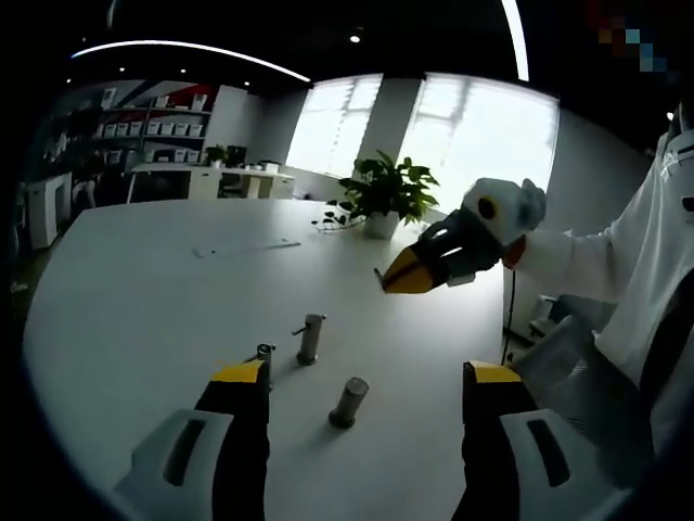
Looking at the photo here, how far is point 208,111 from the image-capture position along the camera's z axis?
3245mm

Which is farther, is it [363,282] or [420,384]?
[363,282]

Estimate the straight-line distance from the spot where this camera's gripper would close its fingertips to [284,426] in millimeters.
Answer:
135

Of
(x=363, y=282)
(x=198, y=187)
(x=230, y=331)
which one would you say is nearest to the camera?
(x=230, y=331)

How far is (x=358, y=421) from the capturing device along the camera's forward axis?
0.655 feet

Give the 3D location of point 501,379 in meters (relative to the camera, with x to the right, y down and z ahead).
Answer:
(0.062, 0.051, 0.079)

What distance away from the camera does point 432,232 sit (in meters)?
0.248

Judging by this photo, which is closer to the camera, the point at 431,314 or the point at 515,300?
the point at 431,314

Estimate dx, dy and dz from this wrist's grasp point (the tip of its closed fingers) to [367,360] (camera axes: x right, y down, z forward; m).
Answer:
(0.003, 0.071, 0.176)

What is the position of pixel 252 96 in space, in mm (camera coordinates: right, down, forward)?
(-2595, -3977, 3833)

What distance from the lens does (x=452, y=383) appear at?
0.927ft

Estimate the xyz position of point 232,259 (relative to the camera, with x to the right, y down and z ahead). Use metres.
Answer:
(-0.276, -0.011, 0.432)

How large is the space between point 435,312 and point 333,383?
307mm

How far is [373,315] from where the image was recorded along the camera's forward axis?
40.2 cm

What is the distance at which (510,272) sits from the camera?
202.0cm

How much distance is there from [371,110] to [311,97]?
1.636 metres

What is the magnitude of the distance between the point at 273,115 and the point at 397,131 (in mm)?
3277

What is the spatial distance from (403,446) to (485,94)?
3048 millimetres

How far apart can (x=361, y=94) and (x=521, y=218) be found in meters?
3.662

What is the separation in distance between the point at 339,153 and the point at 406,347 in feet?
11.137

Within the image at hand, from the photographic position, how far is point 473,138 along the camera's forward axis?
2.053 meters

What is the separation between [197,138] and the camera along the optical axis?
130.61 inches

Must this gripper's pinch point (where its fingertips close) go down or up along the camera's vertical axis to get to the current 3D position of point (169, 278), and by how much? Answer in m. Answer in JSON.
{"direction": "up", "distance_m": 0.035}

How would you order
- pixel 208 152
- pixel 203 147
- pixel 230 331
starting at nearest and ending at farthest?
1. pixel 230 331
2. pixel 208 152
3. pixel 203 147

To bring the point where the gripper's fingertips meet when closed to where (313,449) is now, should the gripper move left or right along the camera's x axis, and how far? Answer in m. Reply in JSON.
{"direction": "left", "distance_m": 0.048}

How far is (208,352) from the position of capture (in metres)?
0.214

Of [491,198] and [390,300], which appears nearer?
[491,198]
